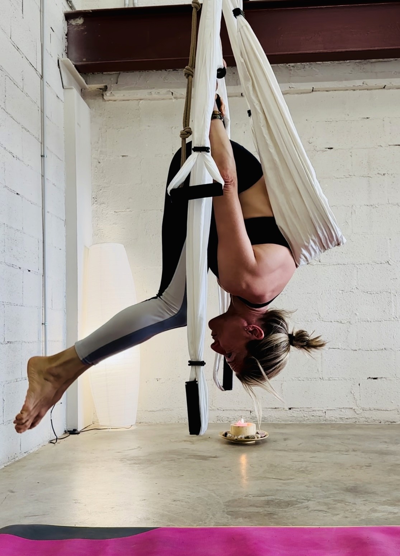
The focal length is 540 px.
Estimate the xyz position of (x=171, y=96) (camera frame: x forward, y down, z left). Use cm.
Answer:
(374, -127, 20)

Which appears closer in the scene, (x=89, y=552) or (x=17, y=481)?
(x=89, y=552)

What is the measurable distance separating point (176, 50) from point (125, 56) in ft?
1.11

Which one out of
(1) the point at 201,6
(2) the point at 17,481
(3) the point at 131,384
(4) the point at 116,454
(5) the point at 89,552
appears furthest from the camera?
(3) the point at 131,384

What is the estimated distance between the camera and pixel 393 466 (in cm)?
234

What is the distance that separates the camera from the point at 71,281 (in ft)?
10.9

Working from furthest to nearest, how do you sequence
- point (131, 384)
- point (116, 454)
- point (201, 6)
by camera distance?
1. point (131, 384)
2. point (116, 454)
3. point (201, 6)

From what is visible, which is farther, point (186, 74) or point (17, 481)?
point (17, 481)

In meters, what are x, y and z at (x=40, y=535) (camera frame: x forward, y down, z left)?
(1.50, 0.72, 0.45)

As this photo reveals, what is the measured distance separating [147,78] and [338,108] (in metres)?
1.35

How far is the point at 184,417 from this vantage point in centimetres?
357

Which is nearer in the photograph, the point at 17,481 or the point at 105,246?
the point at 17,481

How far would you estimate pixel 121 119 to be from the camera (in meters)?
3.79

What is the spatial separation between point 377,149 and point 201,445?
7.48ft

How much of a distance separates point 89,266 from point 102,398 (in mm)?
819

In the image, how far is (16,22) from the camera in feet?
8.95

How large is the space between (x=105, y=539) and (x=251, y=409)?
2.18 metres

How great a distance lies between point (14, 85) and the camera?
2.67 m

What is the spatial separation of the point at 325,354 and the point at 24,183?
2149 mm

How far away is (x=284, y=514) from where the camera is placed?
1.72 metres

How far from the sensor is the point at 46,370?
1767 millimetres

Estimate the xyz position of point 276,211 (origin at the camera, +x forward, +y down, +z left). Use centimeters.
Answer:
(160, -20, -23)

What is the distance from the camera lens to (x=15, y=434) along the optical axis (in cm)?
254
